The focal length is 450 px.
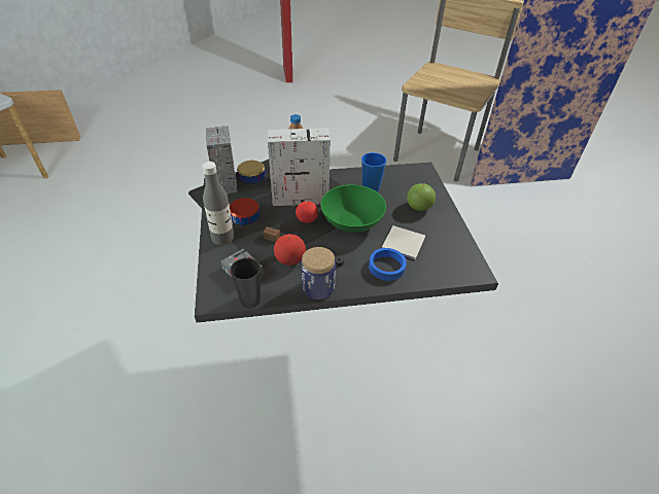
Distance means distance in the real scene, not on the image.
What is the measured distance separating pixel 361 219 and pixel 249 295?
420 mm

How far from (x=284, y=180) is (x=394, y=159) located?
62.09 inches

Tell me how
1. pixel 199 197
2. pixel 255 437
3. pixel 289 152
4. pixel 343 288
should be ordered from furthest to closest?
pixel 255 437, pixel 199 197, pixel 289 152, pixel 343 288

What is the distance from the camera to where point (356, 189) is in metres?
1.306

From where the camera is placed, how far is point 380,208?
126.5 centimetres

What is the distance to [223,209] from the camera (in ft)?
3.705

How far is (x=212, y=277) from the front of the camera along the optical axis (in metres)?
1.122

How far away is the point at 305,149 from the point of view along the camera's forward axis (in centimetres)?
119.8

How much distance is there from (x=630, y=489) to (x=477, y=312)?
766mm

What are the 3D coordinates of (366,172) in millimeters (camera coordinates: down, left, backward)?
(-217, -106, -1318)

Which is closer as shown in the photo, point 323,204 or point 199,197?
point 323,204

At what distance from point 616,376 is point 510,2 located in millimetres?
1804

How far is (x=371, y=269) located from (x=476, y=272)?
269 millimetres

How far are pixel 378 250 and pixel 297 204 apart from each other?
0.990ft

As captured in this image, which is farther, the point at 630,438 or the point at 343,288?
the point at 630,438

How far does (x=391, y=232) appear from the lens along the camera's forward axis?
1245 mm

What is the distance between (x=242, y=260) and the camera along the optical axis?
1020 millimetres

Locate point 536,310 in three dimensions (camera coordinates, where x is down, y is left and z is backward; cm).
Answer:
(27.1, -88.8, -194.4)

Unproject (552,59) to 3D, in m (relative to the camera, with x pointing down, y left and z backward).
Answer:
(-0.864, -1.026, -2.089)

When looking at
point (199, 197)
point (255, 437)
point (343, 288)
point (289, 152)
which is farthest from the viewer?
point (255, 437)

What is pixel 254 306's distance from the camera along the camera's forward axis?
105.9 cm

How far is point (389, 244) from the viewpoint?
47.62 inches

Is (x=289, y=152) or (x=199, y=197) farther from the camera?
(x=199, y=197)
